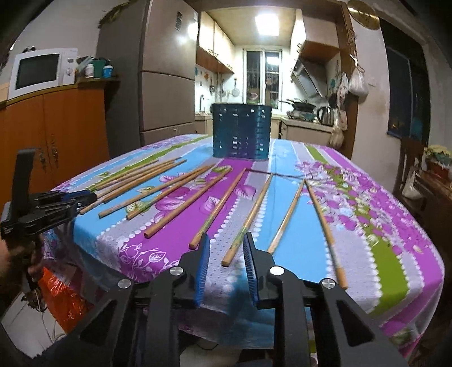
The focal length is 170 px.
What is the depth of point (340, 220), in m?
0.188
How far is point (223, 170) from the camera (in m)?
0.351
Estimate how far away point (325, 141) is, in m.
1.406
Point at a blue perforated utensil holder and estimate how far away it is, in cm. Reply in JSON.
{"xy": [241, 131], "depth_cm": 39.9}
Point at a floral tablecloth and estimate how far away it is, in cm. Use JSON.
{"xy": [367, 226], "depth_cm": 17.1}
